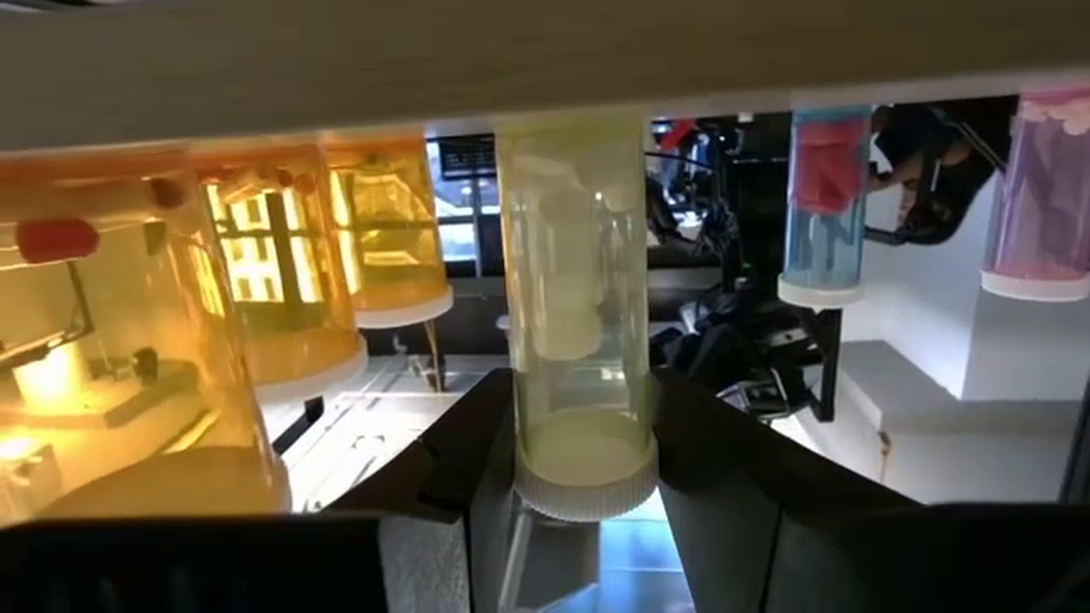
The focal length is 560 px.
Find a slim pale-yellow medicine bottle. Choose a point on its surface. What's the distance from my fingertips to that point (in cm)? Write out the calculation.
Where the fingertips would meet: at (596, 399), depth ≈ 10.9 cm
Slim pale-yellow medicine bottle: at (581, 341), depth ≈ 9.5 cm
Ahead = object depth − fingertip depth = 9.5 − 10.9 = -1.4 cm
Right of the fingertips ≈ -0.4 cm
Down from the fingertips ≈ -1.2 cm
Total distance = √(ahead² + right² + down²) = √((-1.4)² + (-0.4)² + (-1.2)²) = 1.9 cm
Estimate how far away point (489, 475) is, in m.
0.066
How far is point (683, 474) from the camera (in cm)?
8.8
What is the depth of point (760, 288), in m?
0.570
